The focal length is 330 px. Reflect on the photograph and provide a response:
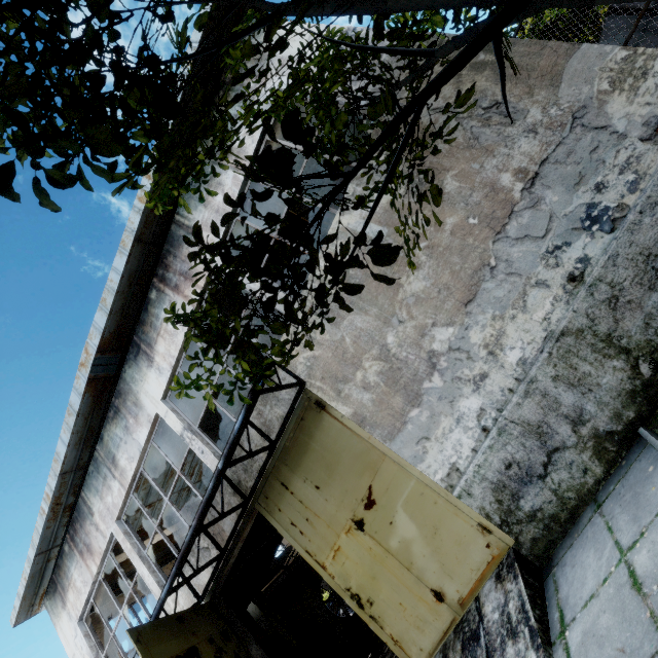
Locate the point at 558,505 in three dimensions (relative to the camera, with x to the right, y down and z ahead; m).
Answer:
(3.08, 2.36, 4.41)

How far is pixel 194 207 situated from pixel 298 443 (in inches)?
241

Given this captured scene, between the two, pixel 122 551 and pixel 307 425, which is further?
pixel 122 551

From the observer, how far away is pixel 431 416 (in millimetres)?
5238

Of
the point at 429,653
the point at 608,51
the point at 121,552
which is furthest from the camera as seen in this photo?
the point at 121,552

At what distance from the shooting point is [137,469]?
29.7 ft

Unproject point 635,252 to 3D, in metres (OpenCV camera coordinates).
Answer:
(3.83, -0.96, 4.11)

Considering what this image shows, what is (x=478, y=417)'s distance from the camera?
491 centimetres

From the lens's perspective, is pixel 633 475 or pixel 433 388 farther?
pixel 433 388

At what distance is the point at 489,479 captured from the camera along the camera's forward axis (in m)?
4.81

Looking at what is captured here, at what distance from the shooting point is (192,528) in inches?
222

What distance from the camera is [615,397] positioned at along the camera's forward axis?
4.16m

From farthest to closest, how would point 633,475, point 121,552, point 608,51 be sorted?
point 121,552 > point 608,51 > point 633,475

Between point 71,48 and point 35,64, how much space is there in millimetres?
1054

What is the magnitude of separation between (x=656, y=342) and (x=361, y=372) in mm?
3914

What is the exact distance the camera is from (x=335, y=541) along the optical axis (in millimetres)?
5957

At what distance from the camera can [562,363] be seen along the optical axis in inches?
174

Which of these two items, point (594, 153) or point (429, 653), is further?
point (429, 653)

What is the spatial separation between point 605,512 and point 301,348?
16.1 ft

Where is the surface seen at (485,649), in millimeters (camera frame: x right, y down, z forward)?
(1936, 3955, 4062)

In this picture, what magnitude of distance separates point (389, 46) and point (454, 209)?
234 cm

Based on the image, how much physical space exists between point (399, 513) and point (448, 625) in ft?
5.46

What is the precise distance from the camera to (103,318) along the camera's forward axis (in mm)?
8625
